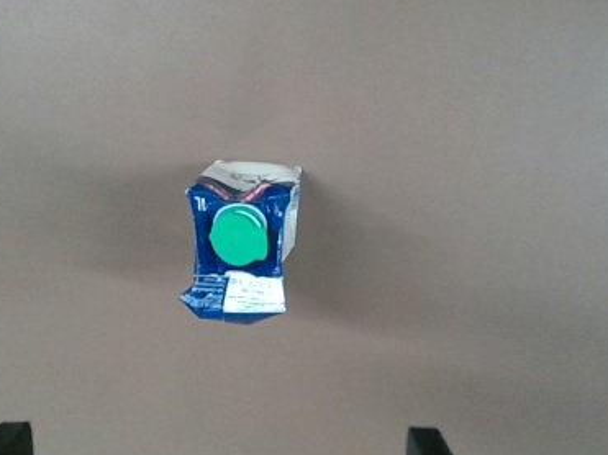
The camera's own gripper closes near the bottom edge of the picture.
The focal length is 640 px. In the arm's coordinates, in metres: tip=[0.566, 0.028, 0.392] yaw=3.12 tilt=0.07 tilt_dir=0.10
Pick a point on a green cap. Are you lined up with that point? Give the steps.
Green cap: at (240, 225)
Where the gripper would land: (270, 276)
Gap right in the picture ≈ -0.015 m
Gap up in the picture ≈ 0.031 m
Picture right, in the arm's axes = (cos(yaw), sin(yaw)) = (cos(3.12), sin(3.12)) = (-1.000, 0.022)
Picture up, in the arm's axes = (-sin(yaw), cos(yaw)) = (-0.022, -1.000)
Move = gap right * picture right + gap up * picture up = -0.015 * (-1.000, 0.022) + 0.031 * (-0.022, -1.000) = (0.014, -0.031) m
Goal = tip + move = (0.566, 0.028) + (0.014, -0.031) = (0.580, -0.003) m
Distance to move = sqrt(0.014^2 + (-0.031)^2) = 0.034 m
Lined up (within 0.02 m)? 0.034 >= 0.02, so no
